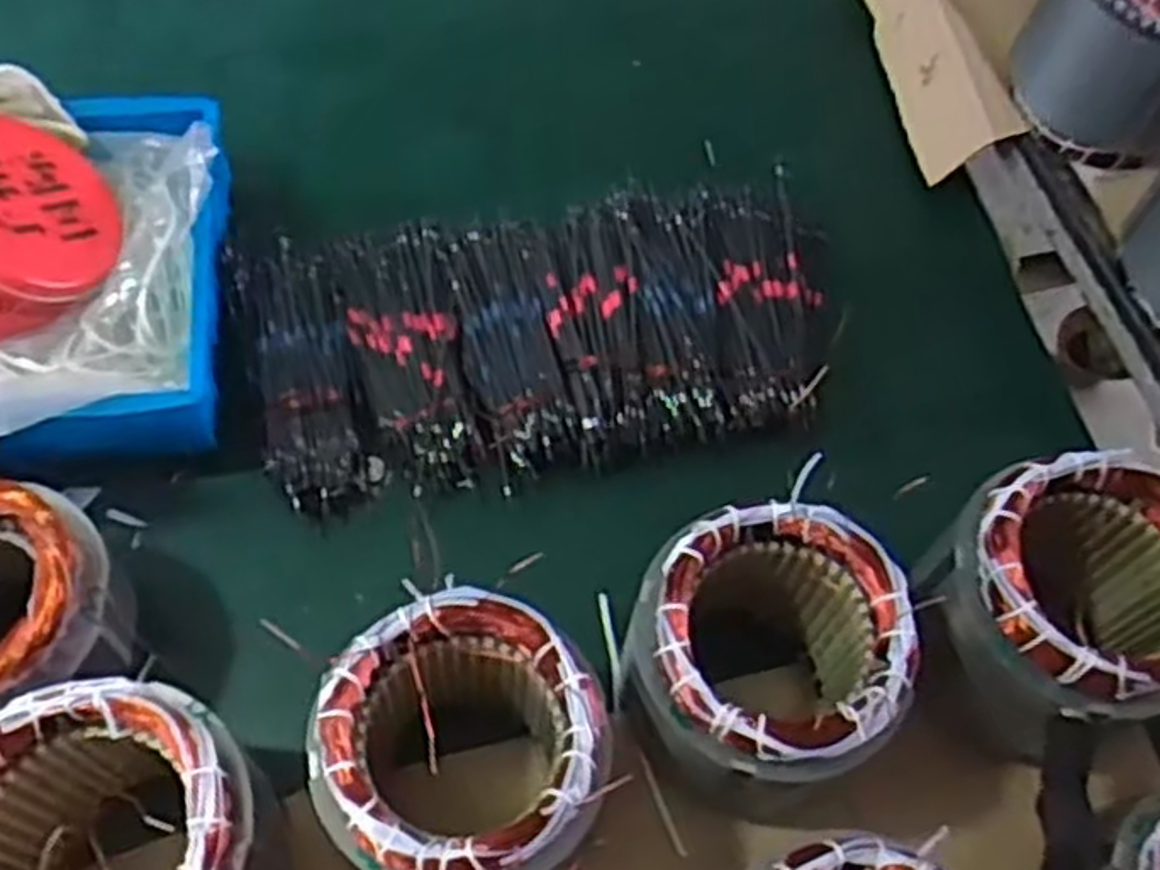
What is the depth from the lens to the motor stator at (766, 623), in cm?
65.3
